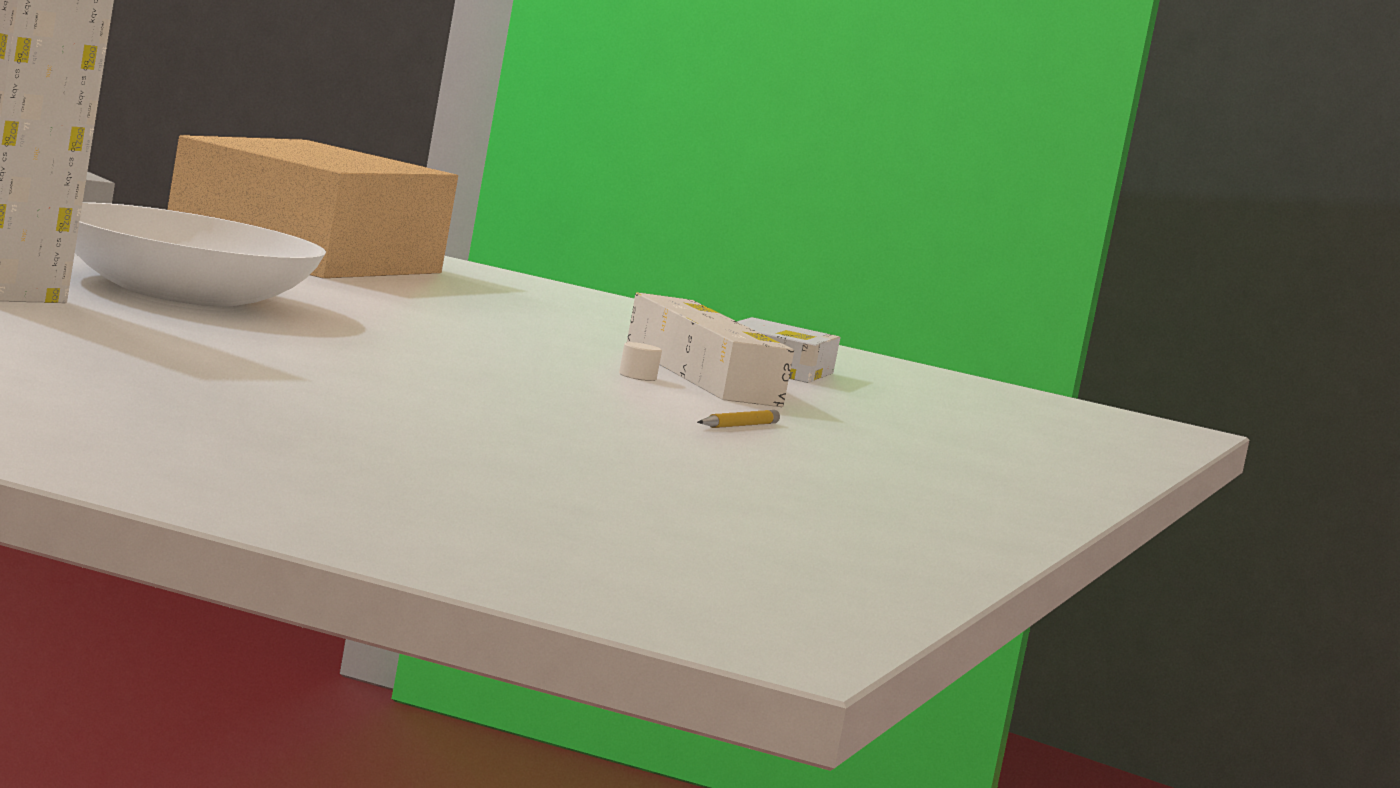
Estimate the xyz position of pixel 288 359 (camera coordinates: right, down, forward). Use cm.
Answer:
(-25.5, -2.1, 182.9)

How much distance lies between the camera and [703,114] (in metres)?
3.771

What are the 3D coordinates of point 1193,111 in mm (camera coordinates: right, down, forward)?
(712, -407, 4263)

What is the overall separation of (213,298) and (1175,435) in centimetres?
74.5

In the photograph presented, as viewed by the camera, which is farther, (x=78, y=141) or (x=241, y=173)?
(x=241, y=173)

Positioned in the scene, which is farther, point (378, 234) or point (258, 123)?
point (258, 123)

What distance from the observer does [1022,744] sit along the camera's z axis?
4389mm

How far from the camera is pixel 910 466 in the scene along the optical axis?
1.865m

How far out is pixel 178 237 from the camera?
6.859ft

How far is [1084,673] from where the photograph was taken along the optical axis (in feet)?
14.365

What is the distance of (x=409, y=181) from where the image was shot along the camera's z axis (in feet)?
7.584

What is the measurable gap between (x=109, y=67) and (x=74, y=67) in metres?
3.709

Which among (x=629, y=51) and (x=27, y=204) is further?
(x=629, y=51)

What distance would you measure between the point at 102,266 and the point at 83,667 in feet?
6.578

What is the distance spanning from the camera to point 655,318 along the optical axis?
2121mm

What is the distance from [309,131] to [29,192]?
3.384 m

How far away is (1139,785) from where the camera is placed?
427.8 cm
